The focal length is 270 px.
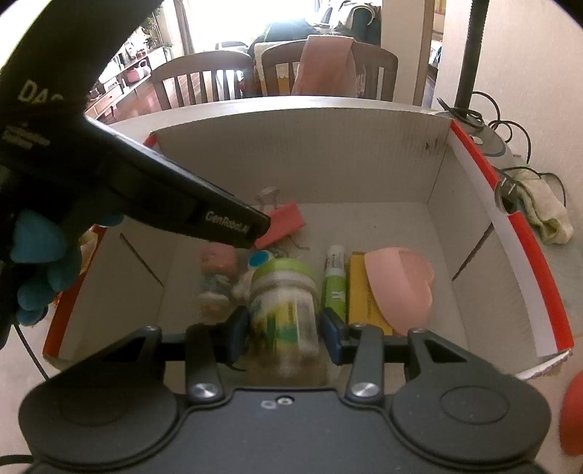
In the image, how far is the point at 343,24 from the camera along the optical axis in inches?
50.83

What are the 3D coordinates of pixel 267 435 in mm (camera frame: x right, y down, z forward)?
(-4, 36, 44)

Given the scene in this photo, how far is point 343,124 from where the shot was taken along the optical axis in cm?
20.7

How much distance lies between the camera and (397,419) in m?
0.045

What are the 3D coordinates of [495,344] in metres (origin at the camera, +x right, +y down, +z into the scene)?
(0.142, 0.064, 0.136)

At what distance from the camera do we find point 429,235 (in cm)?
24.2

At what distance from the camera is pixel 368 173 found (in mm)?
245

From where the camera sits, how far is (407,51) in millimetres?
1338

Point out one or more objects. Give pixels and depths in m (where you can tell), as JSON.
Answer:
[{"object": "pink oval case", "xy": [397, 288], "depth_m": 0.163}, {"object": "pale cloth", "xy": [543, 212]}, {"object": "green lid", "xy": [283, 266], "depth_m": 0.146}, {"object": "yellow carton", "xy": [359, 292], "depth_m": 0.181}]

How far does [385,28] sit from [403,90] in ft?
1.677

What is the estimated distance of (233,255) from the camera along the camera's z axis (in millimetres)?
215

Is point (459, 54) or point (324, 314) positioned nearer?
point (324, 314)

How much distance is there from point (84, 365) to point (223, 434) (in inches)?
1.78

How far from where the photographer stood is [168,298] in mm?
224

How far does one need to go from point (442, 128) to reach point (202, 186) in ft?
0.708

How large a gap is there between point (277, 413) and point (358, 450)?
0.019m

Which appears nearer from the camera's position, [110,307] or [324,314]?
[324,314]

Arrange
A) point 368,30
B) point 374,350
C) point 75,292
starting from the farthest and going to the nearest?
1. point 368,30
2. point 75,292
3. point 374,350
